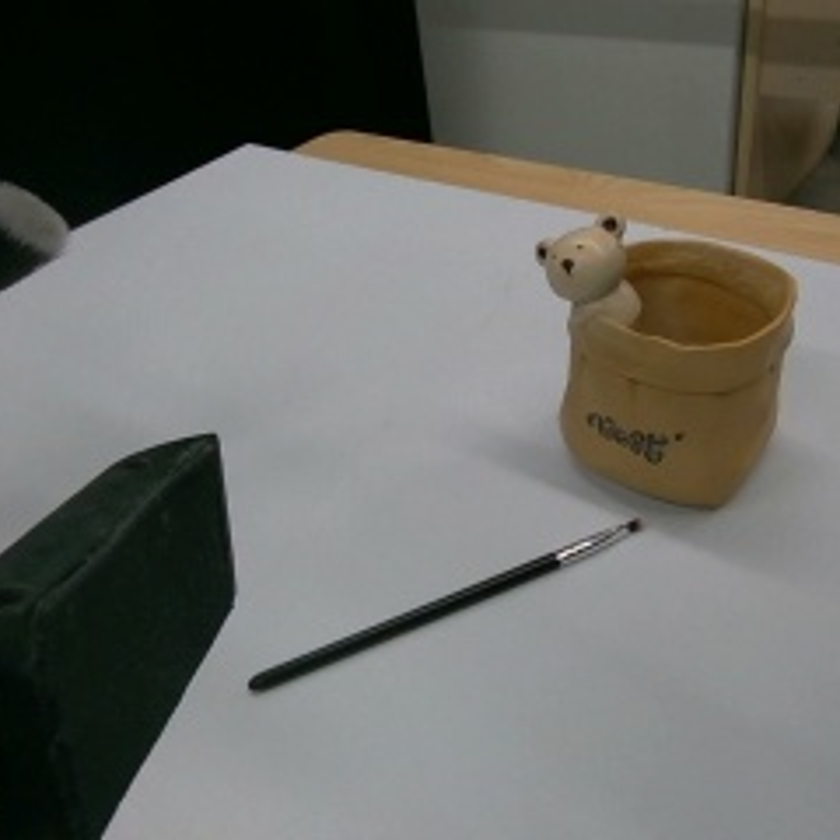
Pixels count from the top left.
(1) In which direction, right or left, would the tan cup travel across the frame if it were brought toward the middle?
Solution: Left.
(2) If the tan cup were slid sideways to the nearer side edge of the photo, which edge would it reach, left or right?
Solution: Right.
